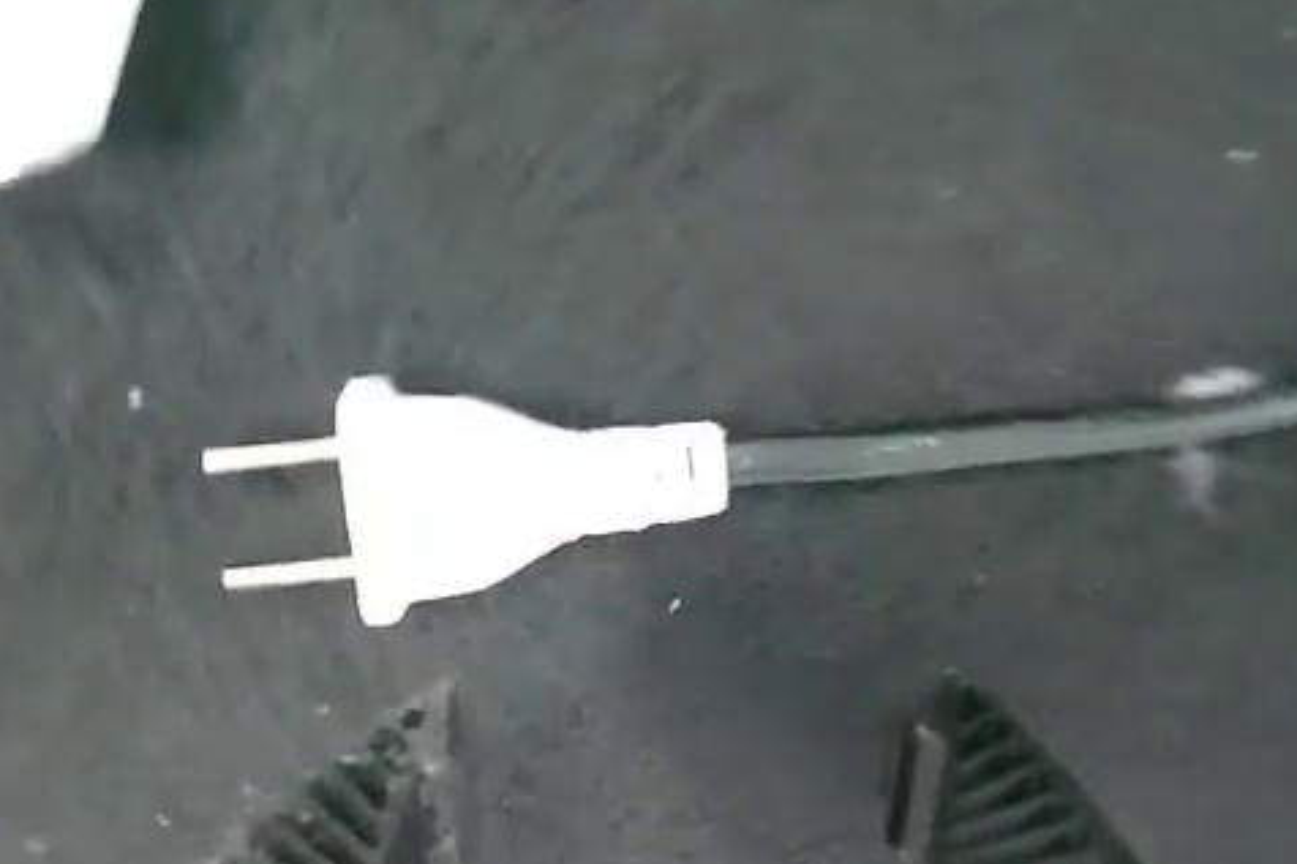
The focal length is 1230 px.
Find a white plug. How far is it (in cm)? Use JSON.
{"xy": [467, 489], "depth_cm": 13.4}
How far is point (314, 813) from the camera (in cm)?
10.6
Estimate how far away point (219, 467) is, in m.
0.14
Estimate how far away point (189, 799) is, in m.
0.16
